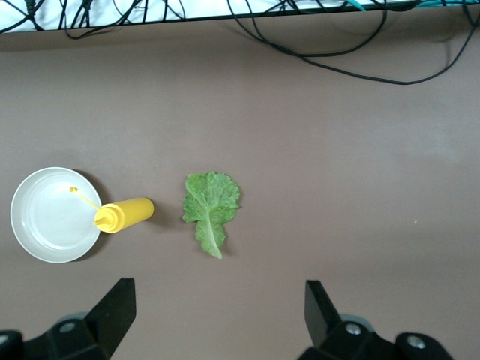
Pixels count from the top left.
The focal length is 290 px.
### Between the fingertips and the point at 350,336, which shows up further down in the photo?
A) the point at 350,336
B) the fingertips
A

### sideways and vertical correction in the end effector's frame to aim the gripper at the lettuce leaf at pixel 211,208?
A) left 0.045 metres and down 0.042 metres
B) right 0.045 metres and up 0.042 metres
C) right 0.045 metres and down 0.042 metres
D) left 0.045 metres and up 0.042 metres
A

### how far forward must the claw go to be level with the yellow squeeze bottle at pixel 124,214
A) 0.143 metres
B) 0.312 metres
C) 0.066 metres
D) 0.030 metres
B

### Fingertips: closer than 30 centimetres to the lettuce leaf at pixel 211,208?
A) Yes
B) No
B

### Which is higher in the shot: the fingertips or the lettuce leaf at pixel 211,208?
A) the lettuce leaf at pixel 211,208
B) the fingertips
A

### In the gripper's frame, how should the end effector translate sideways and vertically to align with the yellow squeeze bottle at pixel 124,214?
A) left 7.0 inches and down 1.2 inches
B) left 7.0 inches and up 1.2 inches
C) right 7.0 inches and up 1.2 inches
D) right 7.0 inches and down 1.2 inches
A

